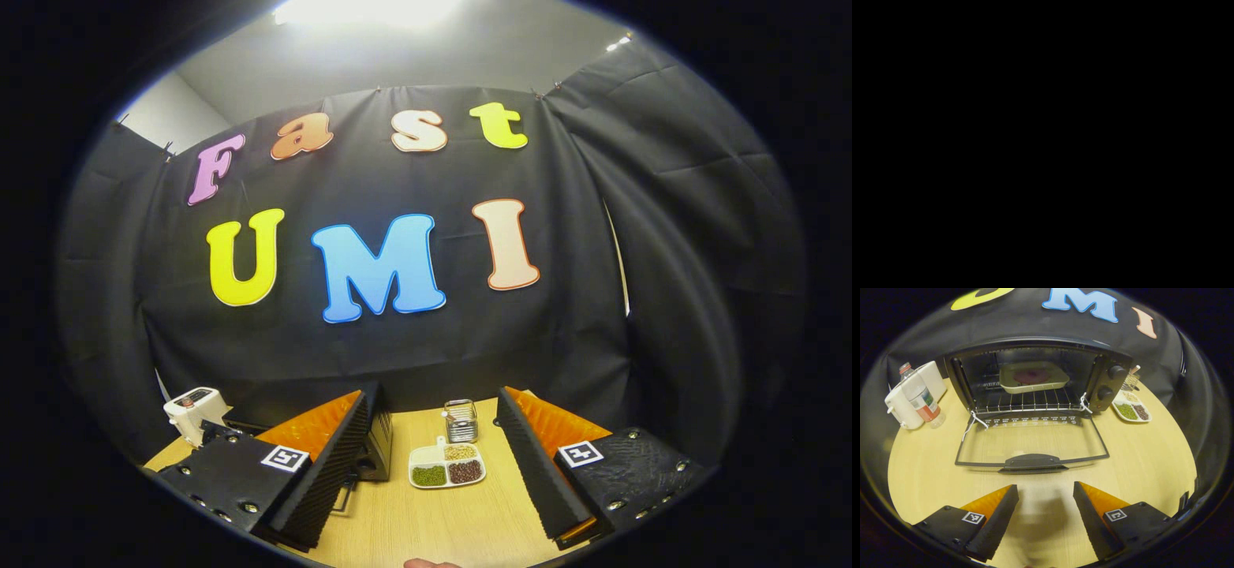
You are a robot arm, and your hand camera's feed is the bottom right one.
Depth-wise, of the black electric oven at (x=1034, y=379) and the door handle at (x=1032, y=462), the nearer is the door handle.
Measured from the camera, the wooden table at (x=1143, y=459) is 229 millimetres away.
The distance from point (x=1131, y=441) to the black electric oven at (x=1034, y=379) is 290 millimetres.
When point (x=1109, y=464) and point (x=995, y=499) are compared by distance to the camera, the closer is point (x=995, y=499).
